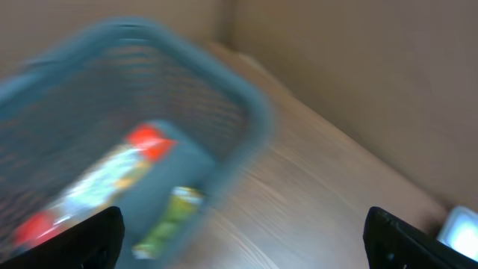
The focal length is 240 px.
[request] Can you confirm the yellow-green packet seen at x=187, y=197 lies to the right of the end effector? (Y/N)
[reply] N
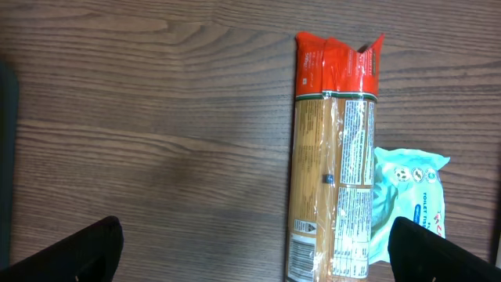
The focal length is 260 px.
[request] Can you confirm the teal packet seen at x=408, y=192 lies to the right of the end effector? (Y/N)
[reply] Y
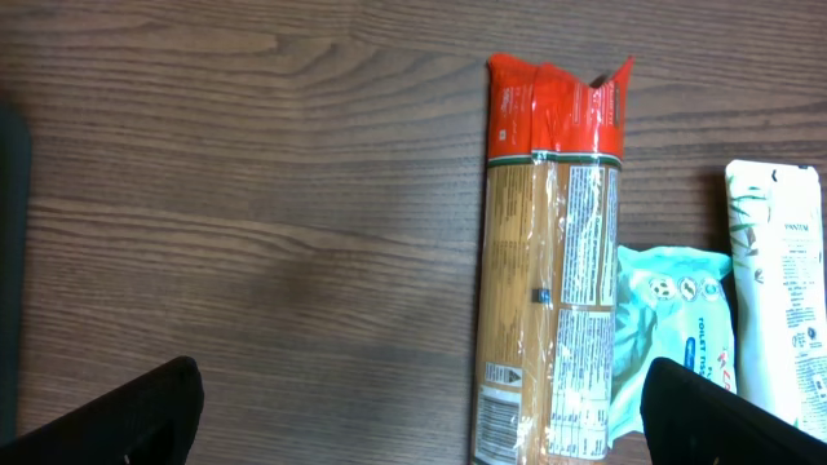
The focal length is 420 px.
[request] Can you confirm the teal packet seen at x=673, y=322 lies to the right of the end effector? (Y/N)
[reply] Y
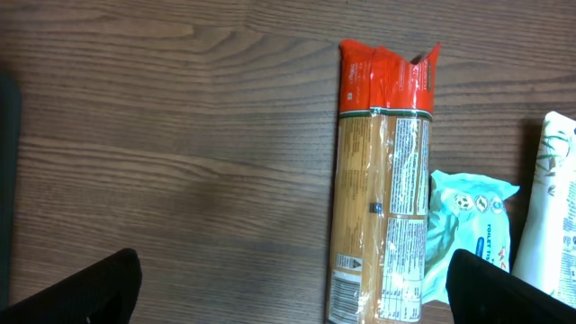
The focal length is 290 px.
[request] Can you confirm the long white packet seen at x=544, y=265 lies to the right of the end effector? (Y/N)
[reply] Y
